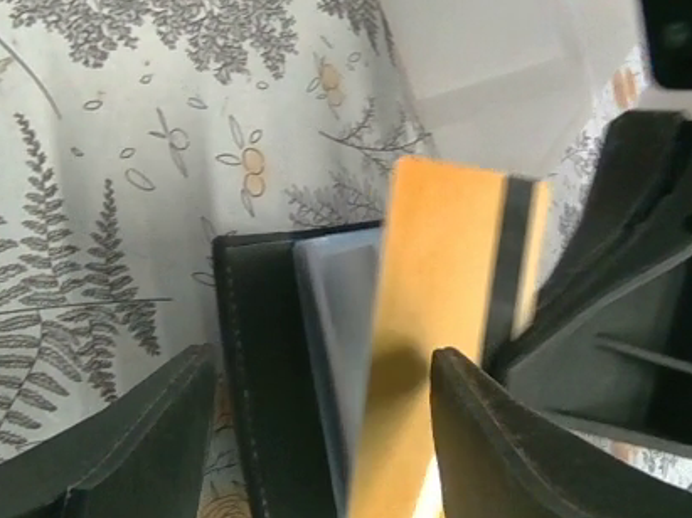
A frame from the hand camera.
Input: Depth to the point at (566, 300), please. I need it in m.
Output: 0.183 m
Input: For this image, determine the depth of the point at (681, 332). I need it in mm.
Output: 209 mm
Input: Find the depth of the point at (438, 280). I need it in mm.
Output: 148 mm
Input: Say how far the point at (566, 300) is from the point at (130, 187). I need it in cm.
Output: 12.0 cm
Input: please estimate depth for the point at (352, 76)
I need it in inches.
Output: 11.5 in
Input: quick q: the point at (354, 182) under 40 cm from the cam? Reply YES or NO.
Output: YES
